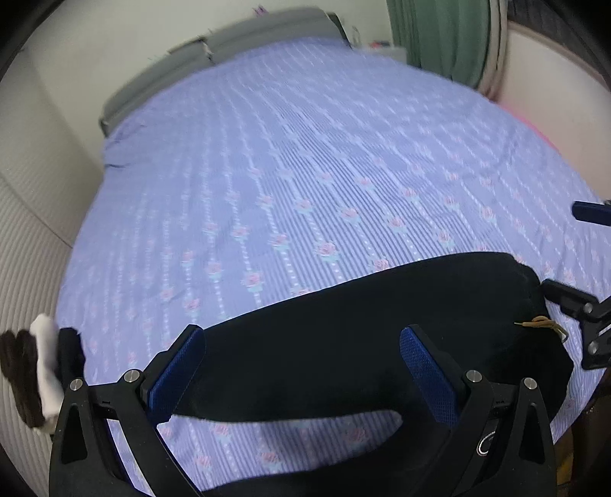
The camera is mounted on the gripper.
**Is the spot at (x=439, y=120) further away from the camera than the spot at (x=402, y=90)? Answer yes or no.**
No

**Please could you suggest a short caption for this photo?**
Black garment on a floral bed

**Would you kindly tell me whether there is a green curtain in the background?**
Yes, a green curtain hangs near the top right.

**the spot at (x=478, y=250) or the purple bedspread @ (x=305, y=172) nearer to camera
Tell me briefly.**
Should be the spot at (x=478, y=250).

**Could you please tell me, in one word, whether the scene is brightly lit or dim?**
Bright

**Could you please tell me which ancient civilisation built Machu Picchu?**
Machu Picchu was built by the Inca.

